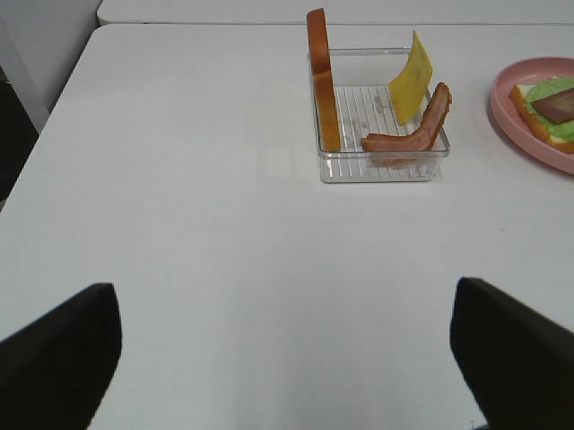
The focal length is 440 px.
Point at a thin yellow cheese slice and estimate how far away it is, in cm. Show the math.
Position in the image: (407, 89)
Endpoints: (395, 115), (425, 50)
Apparent size = sqrt((425 - 395)^2 + (115 - 50)^2) = 72 px
Real size ≈ 8.4 cm
Distance = focal length * real size / apparent size = 440 * 8.4 / 72 = 51.3 cm
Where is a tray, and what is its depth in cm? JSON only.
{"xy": [363, 72], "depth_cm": 58.2}
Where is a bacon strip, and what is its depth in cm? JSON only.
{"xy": [421, 141], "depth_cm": 49.2}
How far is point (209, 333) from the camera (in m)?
0.37
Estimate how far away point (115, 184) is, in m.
0.48
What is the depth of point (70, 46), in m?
0.63
